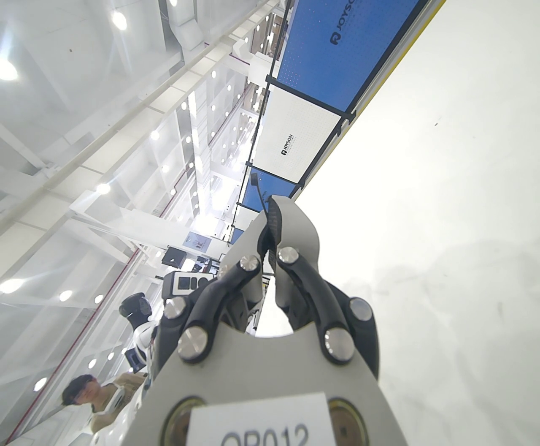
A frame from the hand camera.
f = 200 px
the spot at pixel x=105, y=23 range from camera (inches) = 202.2
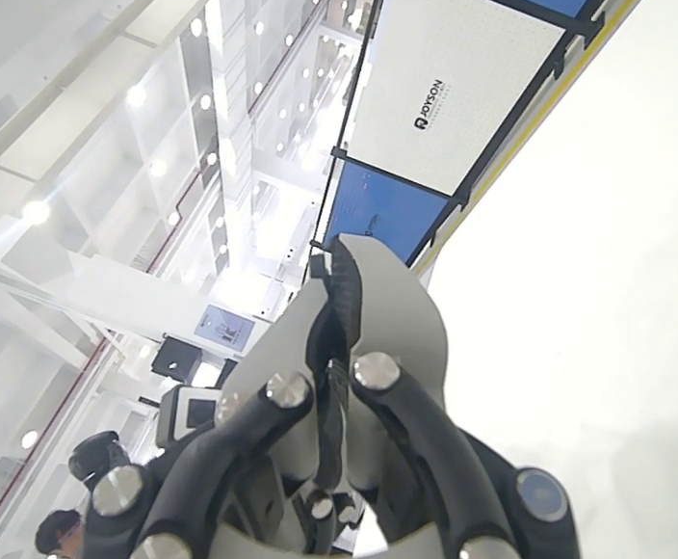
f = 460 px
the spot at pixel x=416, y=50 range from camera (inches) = 95.2
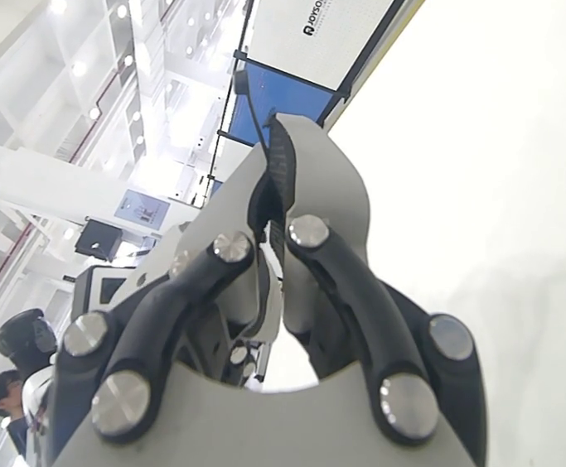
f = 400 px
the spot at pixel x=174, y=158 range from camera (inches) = 334.8
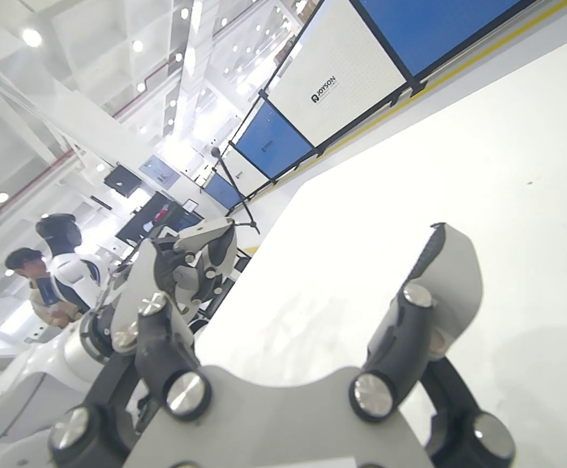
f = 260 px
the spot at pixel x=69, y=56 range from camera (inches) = 198.0
